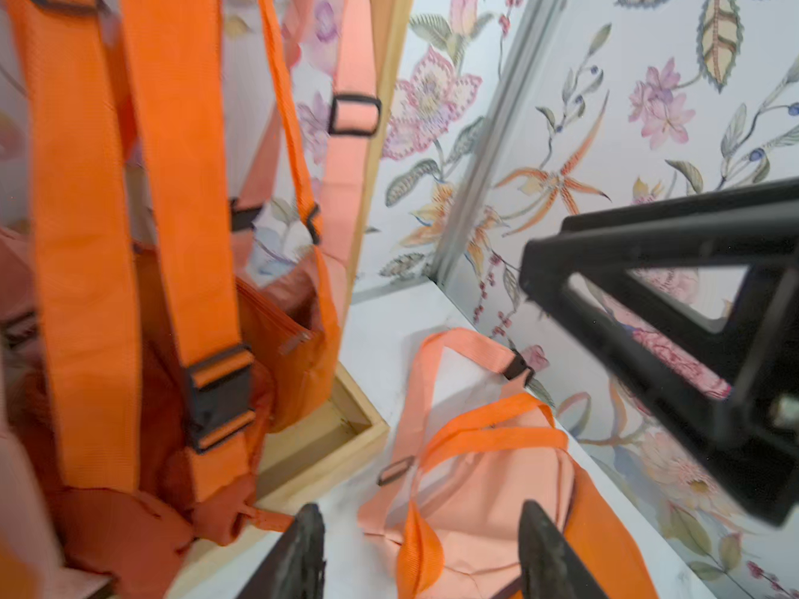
physical length of the orange strap located at (83, 248) ... 214 mm
the orange strap located at (83, 248) camera distance ... 176 mm
